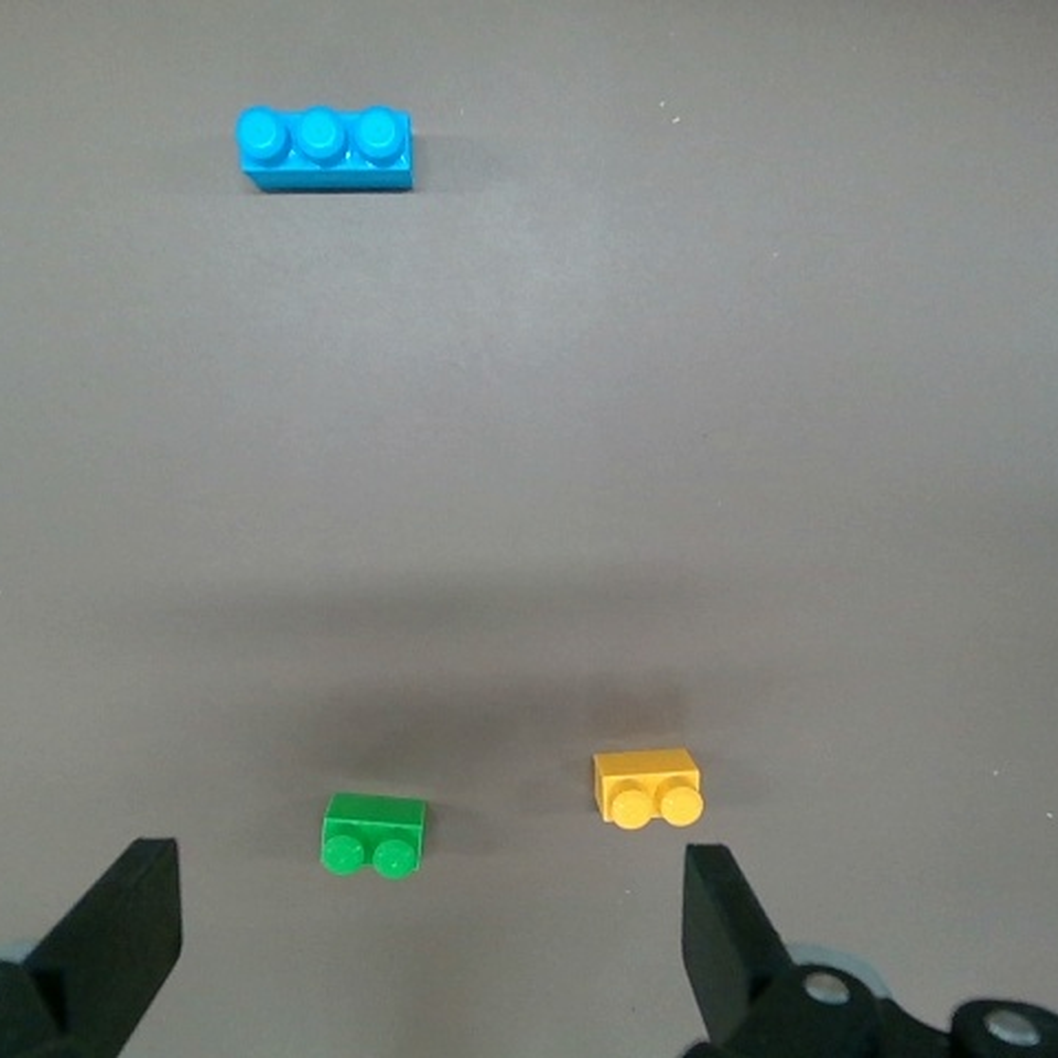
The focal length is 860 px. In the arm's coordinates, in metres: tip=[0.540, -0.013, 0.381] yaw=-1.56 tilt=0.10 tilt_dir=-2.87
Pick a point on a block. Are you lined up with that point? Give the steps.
Block: at (318, 148)
Spot straight below the gripper: (458, 527)
Gap right in the image ≈ -0.071 m
Gap up in the image ≈ 0.217 m
Image right, in the arm's axes = (cos(yaw), sin(yaw)) = (cos(-1.56), sin(-1.56)) = (0.011, -1.000)
Image up, in the arm's axes = (-sin(yaw), cos(yaw)) = (1.000, 0.011)
Move = gap right × image right + gap up × image up = -0.071 × (0.011, -1.000) + 0.217 × (1.000, 0.011) = (0.216, 0.073) m
New position = tip + move = (0.540, -0.013) + (0.216, 0.073) = (0.756, 0.060) m
Distance to move = √(0.216² + 0.073²) = 0.228 m
Lined up (within 0.02 m)? 0.228 ≥ 0.02, so no
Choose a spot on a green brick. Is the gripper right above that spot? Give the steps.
Green brick: at (366, 827)
Spot straight below the gripper: (458, 527)
Gap right in the image ≈ -0.060 m
Gap up in the image ≈ -0.181 m
Image right, in the arm's axes = (cos(yaw), sin(yaw)) = (cos(-1.56), sin(-1.56)) = (0.011, -1.000)
Image up, in the arm's axes = (-sin(yaw), cos(yaw)) = (1.000, 0.011)
Move = gap right × image right + gap up × image up = -0.060 × (0.011, -1.000) + (-0.181) × (1.000, 0.011) = (-0.182, 0.058) m
New position = tip + move = (0.540, -0.013) + (-0.182, 0.058) = (0.358, 0.045) m
Distance to move = √((-0.182)² + 0.058²) = 0.191 m
Lined up (within 0.02 m)? 0.191 ≥ 0.02, so no
